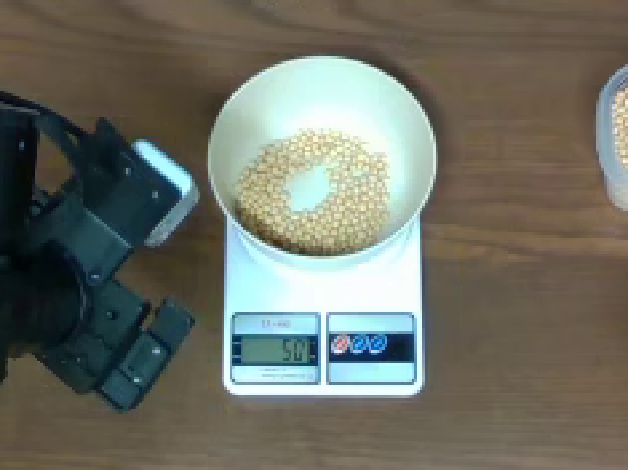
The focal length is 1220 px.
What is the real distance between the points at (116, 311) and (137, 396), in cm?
5.3
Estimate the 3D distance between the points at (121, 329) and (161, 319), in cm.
2.9
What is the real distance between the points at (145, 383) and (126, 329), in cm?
3.8
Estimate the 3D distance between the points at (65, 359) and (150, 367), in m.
0.046
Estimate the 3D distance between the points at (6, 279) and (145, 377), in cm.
11.5
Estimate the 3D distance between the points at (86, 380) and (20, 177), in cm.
13.8
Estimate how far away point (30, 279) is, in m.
0.593
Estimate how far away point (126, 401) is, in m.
0.668
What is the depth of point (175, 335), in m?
0.659
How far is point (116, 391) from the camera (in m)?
0.670
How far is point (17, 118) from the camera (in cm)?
54.5
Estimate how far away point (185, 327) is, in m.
0.656
